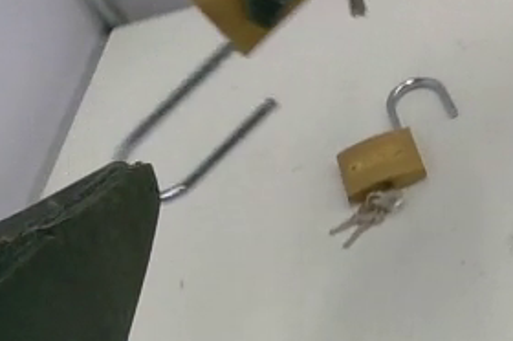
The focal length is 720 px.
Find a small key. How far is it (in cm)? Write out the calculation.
Location: (382, 204)
Opposite edges: (345, 232), (397, 191)
Size in the image = √((397 − 345)² + (232 − 191)²) = 66 px
Physical size ≈ 5.2 cm
Depth = focal length × physical size ÷ size in the image = 720 × 5.2 ÷ 66 = 56.7 cm
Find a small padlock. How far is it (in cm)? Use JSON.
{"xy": [385, 160], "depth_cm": 58.7}
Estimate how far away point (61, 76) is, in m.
0.851
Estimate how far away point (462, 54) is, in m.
0.669
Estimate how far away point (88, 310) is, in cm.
11.5
